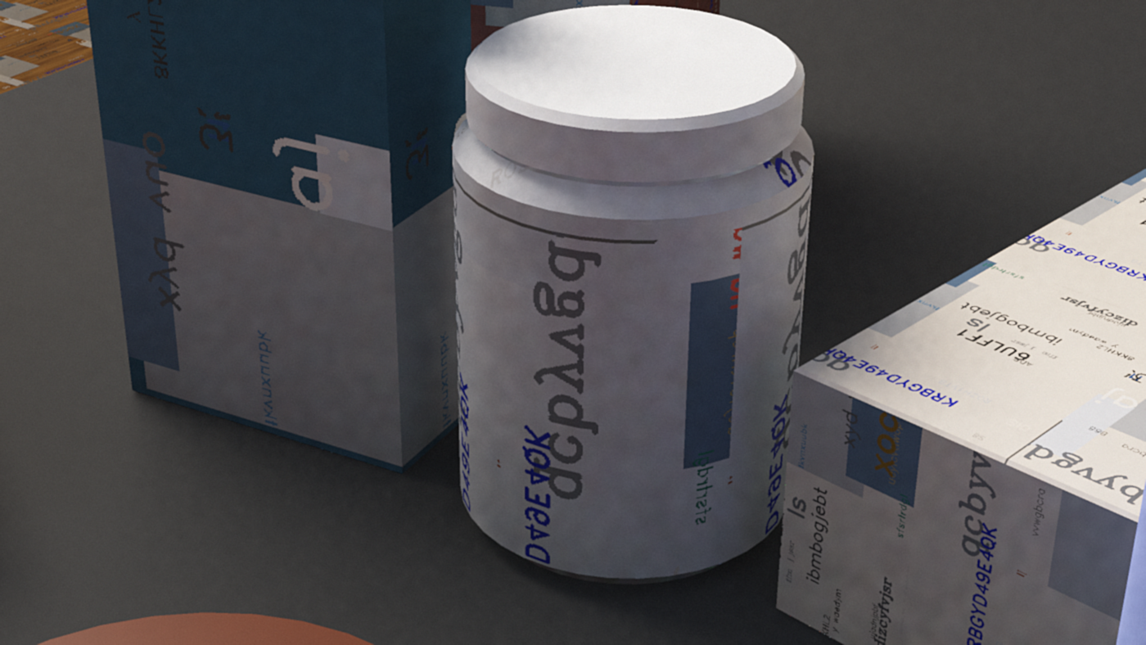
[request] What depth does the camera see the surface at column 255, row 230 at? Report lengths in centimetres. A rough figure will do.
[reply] The estimated depth of the surface at column 255, row 230 from the camera is 47cm.
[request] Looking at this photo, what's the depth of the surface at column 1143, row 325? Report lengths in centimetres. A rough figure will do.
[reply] Relative to the camera, the surface at column 1143, row 325 sits at a depth of 42cm.
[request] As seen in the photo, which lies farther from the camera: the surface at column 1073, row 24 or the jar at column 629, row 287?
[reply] From the camera's viewpoint, the farther of the surface at column 1073, row 24 and the jar at column 629, row 287 is the surface at column 1073, row 24.
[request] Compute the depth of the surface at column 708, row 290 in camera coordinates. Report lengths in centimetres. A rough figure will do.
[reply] The camera sees the surface at column 708, row 290 at a depth of 40cm.
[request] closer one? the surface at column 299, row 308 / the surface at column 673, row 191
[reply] Between the surface at column 299, row 308 and the surface at column 673, row 191, the lens is nearest to the surface at column 673, row 191.
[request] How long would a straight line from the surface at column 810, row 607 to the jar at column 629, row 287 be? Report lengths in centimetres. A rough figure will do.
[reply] Between the surface at column 810, row 607 and the jar at column 629, row 287, the distance is 9cm.
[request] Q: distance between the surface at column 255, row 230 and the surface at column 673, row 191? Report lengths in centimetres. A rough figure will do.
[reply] Going straight from the surface at column 255, row 230 to the surface at column 673, row 191 covers 12cm.
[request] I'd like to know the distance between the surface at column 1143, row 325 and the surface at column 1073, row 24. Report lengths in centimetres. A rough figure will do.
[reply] The Euclidean distance from the surface at column 1143, row 325 to the surface at column 1073, row 24 measures 39cm.
